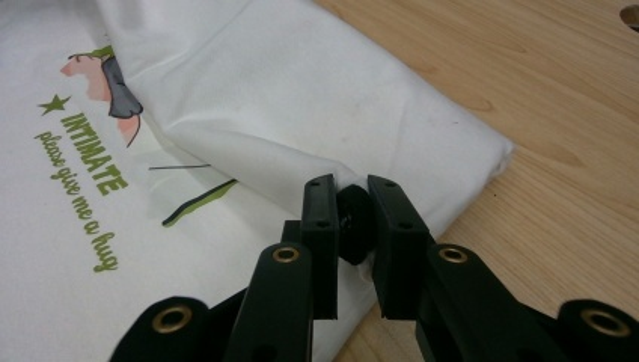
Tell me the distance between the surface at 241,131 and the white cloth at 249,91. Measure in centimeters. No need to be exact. about 3 centimetres
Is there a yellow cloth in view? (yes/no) no
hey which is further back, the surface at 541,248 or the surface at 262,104 the surface at 262,104
